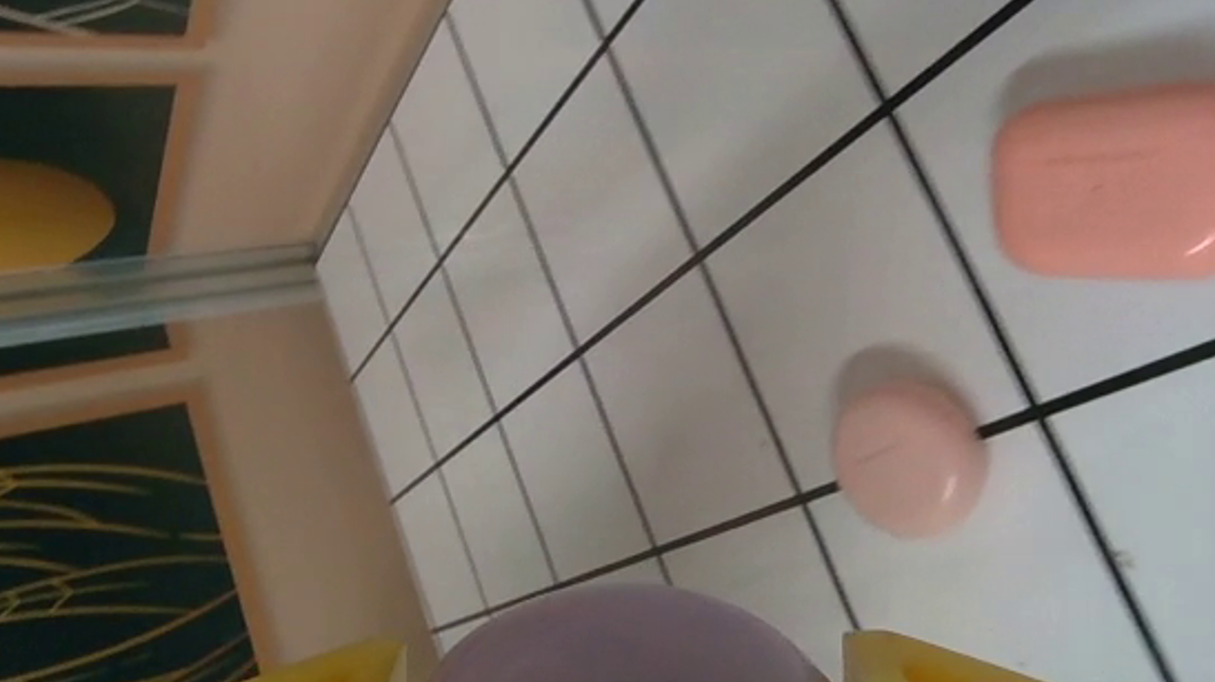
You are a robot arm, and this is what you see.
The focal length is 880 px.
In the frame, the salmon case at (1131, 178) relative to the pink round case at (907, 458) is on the right.
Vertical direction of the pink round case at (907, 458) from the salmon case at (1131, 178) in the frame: down
